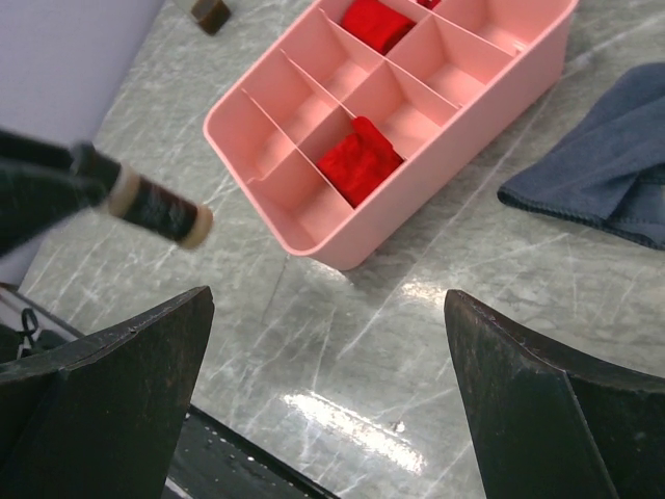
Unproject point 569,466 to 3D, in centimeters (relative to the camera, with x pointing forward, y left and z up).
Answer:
(6.8, -3.8, -3.7)

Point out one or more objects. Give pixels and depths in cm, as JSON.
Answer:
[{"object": "pink tray", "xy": [343, 250], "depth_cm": 35.0}, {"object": "small brown bottle", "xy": [156, 208], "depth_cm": 28.2}]

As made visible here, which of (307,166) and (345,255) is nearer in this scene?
(345,255)

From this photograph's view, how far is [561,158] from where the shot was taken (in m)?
0.324

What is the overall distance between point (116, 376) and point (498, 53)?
35.8 centimetres

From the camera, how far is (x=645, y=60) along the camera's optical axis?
1.126 feet

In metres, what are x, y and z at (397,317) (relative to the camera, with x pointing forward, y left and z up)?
(0.367, -0.051, -0.063)

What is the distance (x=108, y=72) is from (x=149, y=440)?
0.861 meters

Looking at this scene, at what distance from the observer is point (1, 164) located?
215 mm

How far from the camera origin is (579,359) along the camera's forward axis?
83 mm

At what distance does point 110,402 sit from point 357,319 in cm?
30.5

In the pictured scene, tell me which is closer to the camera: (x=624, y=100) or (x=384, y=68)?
(x=624, y=100)

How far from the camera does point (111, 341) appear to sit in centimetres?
9.3

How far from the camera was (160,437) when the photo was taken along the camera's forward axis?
110mm

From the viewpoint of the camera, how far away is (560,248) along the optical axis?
32.5 cm

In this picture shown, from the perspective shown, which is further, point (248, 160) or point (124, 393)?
point (248, 160)

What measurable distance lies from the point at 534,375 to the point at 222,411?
1.314 ft

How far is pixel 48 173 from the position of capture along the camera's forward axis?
0.761 ft
